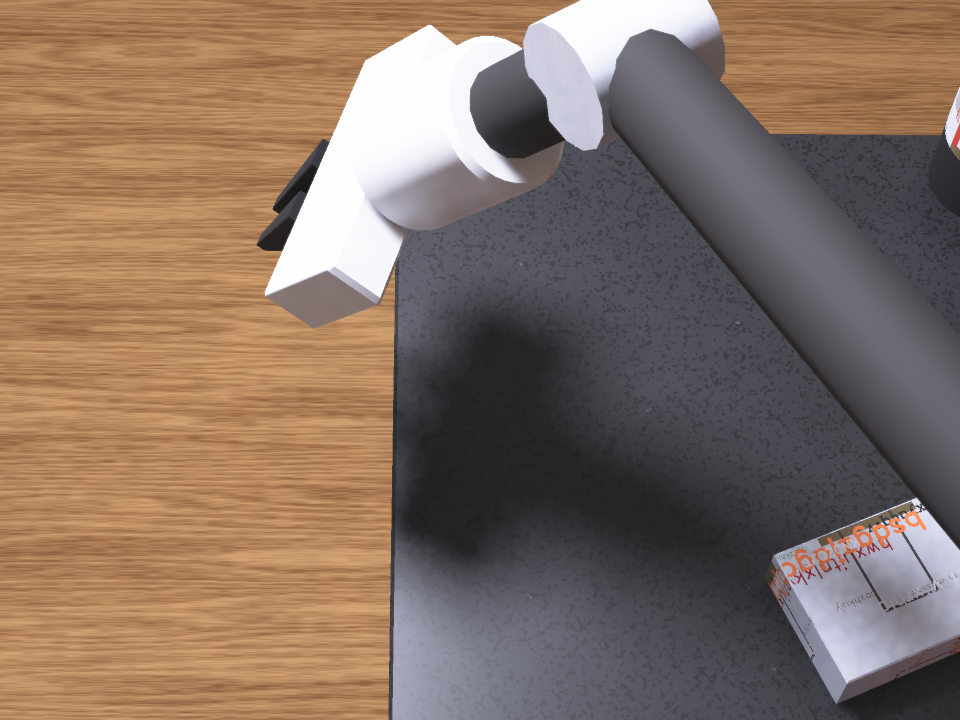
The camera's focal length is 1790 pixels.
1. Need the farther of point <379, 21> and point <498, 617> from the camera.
point <379, 21>
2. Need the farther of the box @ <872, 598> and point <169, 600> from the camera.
point <169, 600>
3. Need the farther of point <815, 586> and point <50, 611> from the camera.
point <50, 611>
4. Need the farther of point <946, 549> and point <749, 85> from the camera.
point <749, 85>
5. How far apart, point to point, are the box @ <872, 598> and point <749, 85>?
roughly 4.9 ft
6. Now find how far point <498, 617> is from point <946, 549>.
roughly 0.7 ft
